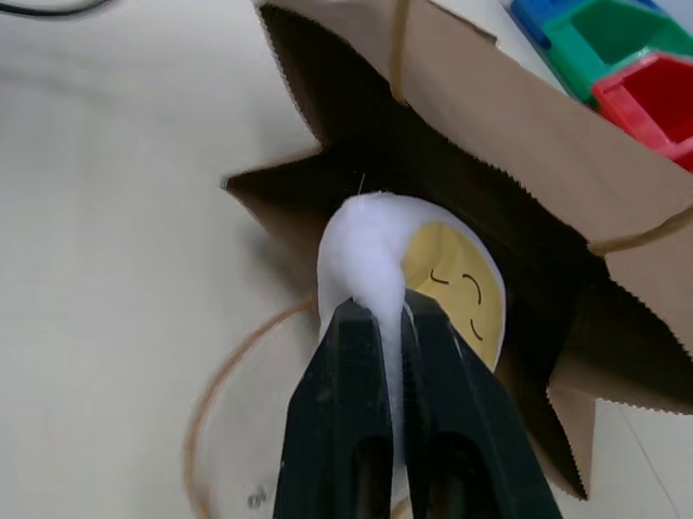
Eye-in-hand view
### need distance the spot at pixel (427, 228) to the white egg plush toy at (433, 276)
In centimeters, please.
1.4 cm

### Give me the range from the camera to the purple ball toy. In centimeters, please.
I'd need a view that shows the purple ball toy, and this one doesn't.

